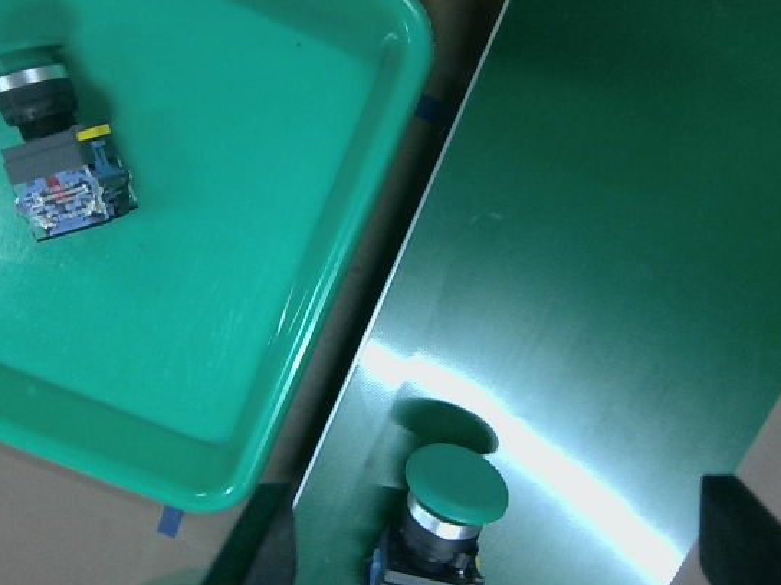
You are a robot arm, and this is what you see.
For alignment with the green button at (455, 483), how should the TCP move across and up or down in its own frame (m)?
Left by 0.008m, down by 0.035m
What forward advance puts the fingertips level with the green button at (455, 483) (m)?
0.080m
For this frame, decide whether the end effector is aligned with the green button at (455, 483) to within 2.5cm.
No
